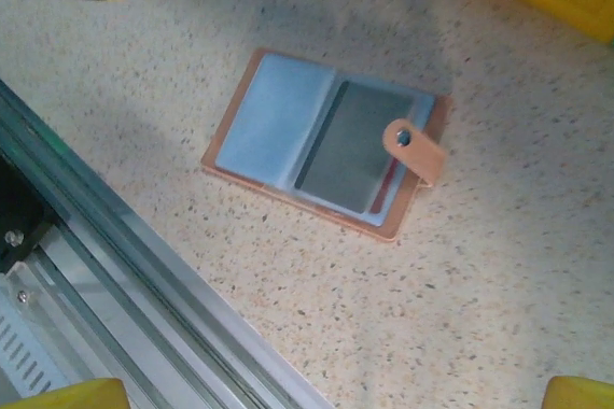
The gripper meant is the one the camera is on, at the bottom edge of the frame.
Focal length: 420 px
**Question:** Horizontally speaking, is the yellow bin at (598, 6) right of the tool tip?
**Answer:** yes

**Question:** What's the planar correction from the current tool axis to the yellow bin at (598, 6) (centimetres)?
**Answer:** 14.8 cm to the right, then 8.8 cm up

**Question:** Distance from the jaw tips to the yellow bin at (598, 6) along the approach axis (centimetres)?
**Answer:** around 19.9 cm

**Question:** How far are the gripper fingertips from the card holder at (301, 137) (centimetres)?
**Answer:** around 23.3 cm

